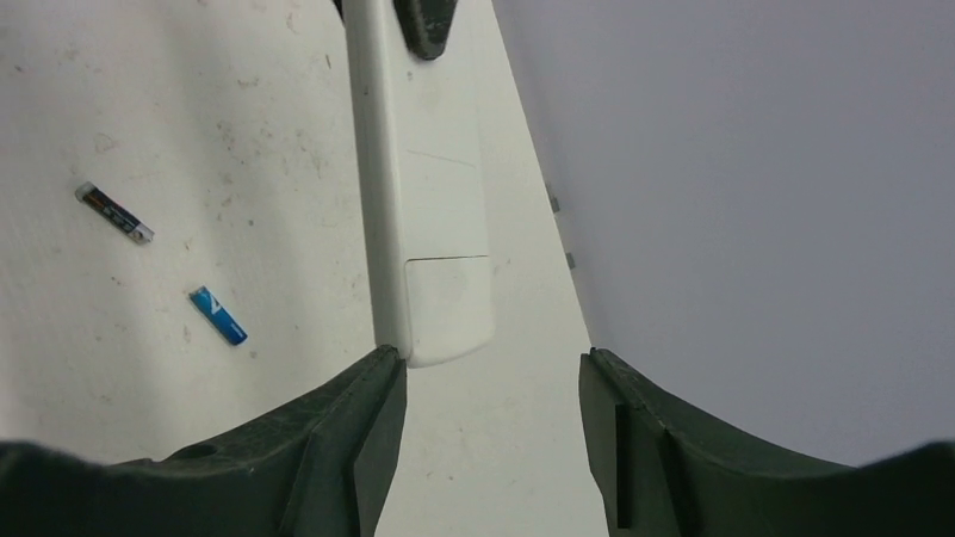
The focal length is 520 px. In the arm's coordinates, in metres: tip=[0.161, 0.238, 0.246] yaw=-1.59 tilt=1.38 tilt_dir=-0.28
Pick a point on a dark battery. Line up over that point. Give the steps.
Dark battery: at (90, 193)
Spot straight below the gripper: (426, 361)
Error right in the picture: about -0.052 m
Error up in the picture: about 0.115 m
Picture right, in the arm's axes = (cos(yaw), sin(yaw)) = (cos(-1.59), sin(-1.59)) = (-0.019, -1.000)
Picture up, in the arm's axes = (-sin(yaw), cos(yaw)) = (1.000, -0.019)
Move = error right * picture right + error up * picture up = -0.052 * (-0.019, -1.000) + 0.115 * (1.000, -0.019) = (0.116, 0.050) m
Target = tip + move = (0.161, 0.238) + (0.116, 0.050) = (0.277, 0.288) m
Distance to move = sqrt(0.116^2 + 0.050^2) = 0.126 m
Lined up before moving (within 0.02 m)? 0.126 >= 0.02, so no
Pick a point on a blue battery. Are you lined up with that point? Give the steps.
Blue battery: at (202, 297)
Spot straight below the gripper: (426, 361)
Error right in the picture: about 0.018 m (measured parallel to the ground, though from here the point appears left of the landing spot)
Error up in the picture: about 0.074 m
Picture right, in the arm's axes = (cos(yaw), sin(yaw)) = (cos(-1.59), sin(-1.59)) = (-0.019, -1.000)
Picture up, in the arm's axes = (-sin(yaw), cos(yaw)) = (1.000, -0.019)
Move = error right * picture right + error up * picture up = 0.018 * (-0.019, -1.000) + 0.074 * (1.000, -0.019) = (0.074, -0.019) m
Target = tip + move = (0.161, 0.238) + (0.074, -0.019) = (0.235, 0.219) m
Distance to move = sqrt(0.074^2 + (-0.019)^2) = 0.076 m
Lined up (within 0.02 m)? 0.076 >= 0.02, so no
